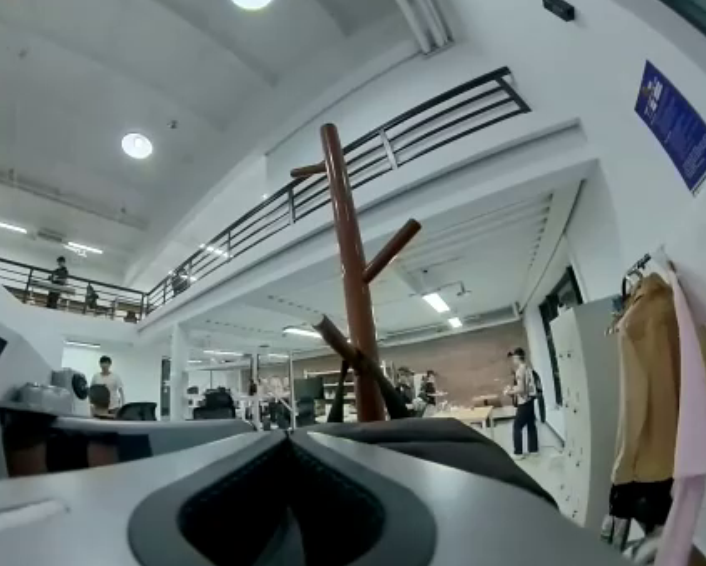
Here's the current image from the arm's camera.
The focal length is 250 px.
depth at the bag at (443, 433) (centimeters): 18
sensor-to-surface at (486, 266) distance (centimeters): 358
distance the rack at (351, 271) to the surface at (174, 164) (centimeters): 579
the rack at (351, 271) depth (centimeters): 32
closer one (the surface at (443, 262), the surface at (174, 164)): surface at (443, 262)
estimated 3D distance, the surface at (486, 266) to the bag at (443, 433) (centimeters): 389
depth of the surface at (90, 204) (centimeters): 398
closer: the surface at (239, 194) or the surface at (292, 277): surface at (292, 277)
